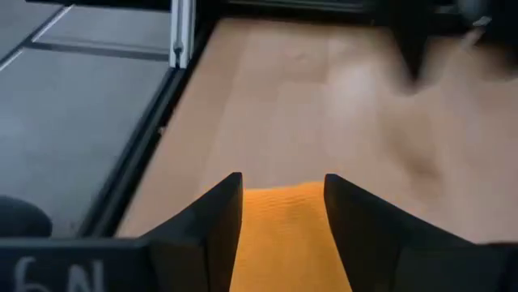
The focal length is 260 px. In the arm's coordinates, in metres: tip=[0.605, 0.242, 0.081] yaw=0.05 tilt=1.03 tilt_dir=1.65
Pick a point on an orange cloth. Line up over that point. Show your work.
Orange cloth: at (288, 262)
Spot straight below the gripper: (281, 242)
Gap right in the picture ≈ 0.003 m
Gap up in the picture ≈ -0.011 m
Picture right, in the arm's axes = (cos(yaw), sin(yaw)) = (cos(0.05), sin(0.05)) = (0.999, 0.050)
Picture up, in the arm's axes = (-sin(yaw), cos(yaw)) = (-0.050, 0.999)
Move = gap right × picture right + gap up × picture up = 0.003 × (0.999, 0.050) + (-0.011) × (-0.050, 0.999) = (0.004, -0.011) m
Goal = tip + move = (0.605, 0.242) + (0.004, -0.011) = (0.609, 0.231) m
Distance to move = √(0.004² + (-0.011)²) = 0.012 m
Lined up to begin with (within 0.02 m)? 0.012 < 0.02, so yes
